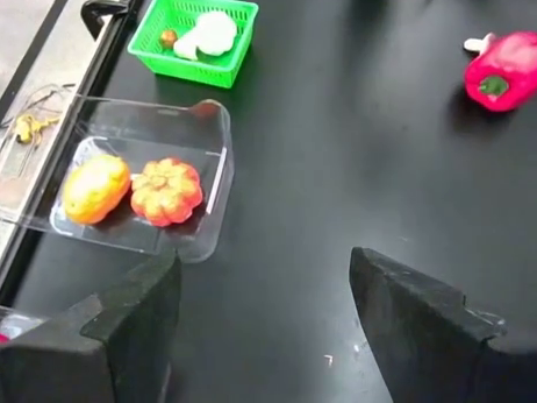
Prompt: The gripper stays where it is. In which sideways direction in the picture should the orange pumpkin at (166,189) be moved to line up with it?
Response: Right

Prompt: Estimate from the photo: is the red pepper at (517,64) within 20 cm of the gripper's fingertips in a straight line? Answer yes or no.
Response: No

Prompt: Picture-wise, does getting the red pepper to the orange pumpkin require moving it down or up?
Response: Down

